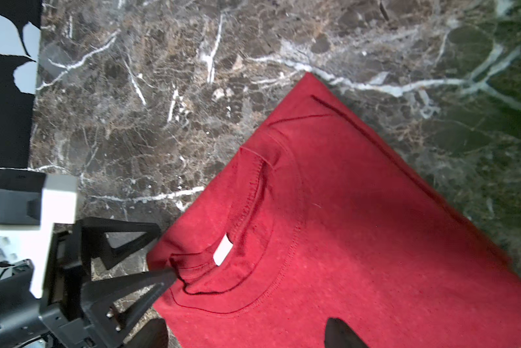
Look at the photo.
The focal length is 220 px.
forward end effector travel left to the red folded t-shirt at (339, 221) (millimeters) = 93
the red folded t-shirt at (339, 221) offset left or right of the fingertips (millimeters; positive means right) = 78
